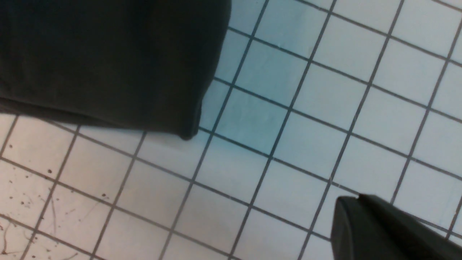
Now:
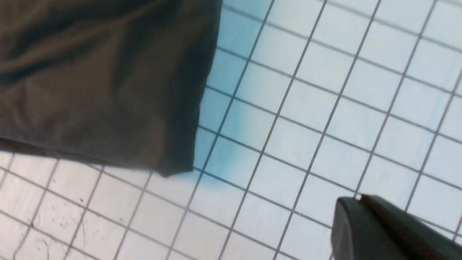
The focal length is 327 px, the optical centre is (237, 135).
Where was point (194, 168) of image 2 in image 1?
[200, 129]
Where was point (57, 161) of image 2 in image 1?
[15, 119]
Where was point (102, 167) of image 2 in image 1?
[77, 128]
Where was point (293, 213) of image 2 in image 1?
[329, 184]
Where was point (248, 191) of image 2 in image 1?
[272, 158]
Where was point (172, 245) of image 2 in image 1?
[174, 226]
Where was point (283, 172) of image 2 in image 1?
[316, 134]
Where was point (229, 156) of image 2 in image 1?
[247, 113]
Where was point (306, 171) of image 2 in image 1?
[347, 131]
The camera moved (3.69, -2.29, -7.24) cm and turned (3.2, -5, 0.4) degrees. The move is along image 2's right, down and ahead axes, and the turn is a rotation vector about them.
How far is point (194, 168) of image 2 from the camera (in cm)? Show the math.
Same point in image 1: (200, 129)
Lens distortion: small
With the camera's turn undone = (200, 129) rotated by (-3.2, 5, -0.4) degrees = (229, 147)
Parallax in x = 229 − 194 = 35 px
Pixels from centre = 229 − 237 = -8 px
Depth = (focal length × move right − pixels from centre × move ahead) / parallax = (327 × 3.69 − (-8) × (-7.24)) / 35 = (1206.63 − 57.92) / 35 = 1148.71 / 35 = 32.8 cm
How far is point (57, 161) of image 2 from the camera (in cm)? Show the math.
Same point in image 1: (15, 119)
Lens distortion: small
With the camera's turn undone = (15, 119) rotated by (-3.2, 5, -0.4) degrees = (55, 139)
Parallax in y = 139 − 161 = -22 px
Pixels from centre = 139 − 135 = 4 px
Depth = (focal length × move down − pixels from centre × move ahead) / parallax = (327 × (-2.29) − 4 × (-7.24)) / (-22) = (-748.83 − (-28.96)) / (-22) = -719.87 / (-22) = 32.7 cm
